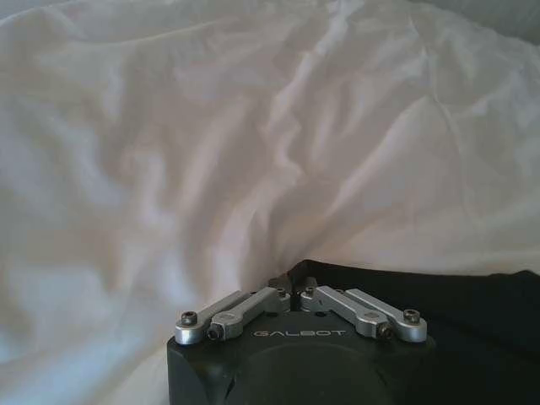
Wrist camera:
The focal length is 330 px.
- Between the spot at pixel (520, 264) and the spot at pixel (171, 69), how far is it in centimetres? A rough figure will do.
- ~36 cm
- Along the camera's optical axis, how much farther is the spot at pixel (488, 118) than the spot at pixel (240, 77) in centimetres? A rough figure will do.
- ~11 cm
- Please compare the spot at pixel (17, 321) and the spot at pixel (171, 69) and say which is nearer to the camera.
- the spot at pixel (17, 321)
